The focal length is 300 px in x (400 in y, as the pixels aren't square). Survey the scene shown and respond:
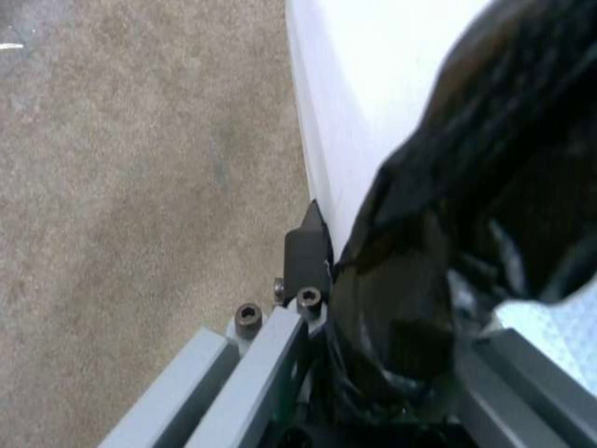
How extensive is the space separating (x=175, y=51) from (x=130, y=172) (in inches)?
5.56

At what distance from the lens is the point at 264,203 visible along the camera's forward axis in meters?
0.425

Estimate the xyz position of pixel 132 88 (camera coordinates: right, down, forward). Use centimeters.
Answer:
(-20.8, -12.8, 37.9)

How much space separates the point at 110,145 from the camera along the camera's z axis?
359 millimetres

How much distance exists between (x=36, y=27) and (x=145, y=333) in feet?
0.965

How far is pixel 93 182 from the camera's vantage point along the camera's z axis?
0.346 meters

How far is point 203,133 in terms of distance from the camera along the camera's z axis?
0.406 m

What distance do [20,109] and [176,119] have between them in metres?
0.160

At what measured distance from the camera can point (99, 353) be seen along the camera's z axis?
1.059 feet

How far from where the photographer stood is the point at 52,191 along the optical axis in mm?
329

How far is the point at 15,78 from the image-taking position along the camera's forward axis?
0.332 metres

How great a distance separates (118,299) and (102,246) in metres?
0.049

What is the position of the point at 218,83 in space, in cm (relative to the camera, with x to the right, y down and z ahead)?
(-11.2, -14.8, 42.6)

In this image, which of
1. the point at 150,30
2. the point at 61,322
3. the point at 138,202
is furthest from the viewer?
the point at 150,30

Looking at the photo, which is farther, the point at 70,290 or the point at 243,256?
the point at 243,256

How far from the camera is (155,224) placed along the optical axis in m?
0.366

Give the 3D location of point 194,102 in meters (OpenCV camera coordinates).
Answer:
(-0.140, -0.123, 0.408)

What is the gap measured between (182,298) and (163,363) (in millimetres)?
58

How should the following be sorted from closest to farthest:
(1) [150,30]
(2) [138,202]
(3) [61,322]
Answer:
(3) [61,322], (2) [138,202], (1) [150,30]

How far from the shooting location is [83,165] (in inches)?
13.56

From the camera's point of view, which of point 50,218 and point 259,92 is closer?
point 50,218

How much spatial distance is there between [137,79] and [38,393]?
28.3 cm

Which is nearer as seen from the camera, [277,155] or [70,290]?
[70,290]
